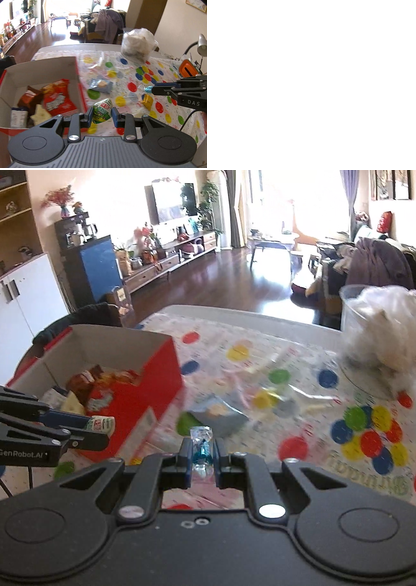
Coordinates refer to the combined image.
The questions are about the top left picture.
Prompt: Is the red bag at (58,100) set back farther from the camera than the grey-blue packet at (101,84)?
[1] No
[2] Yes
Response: [1]

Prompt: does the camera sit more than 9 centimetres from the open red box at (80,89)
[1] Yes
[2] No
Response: [1]

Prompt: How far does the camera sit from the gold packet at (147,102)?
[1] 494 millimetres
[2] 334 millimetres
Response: [2]

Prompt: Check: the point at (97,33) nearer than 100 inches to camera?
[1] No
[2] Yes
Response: [2]

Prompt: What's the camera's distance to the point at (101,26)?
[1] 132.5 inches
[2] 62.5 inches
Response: [2]

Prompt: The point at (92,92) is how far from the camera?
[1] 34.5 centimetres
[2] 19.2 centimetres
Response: [1]

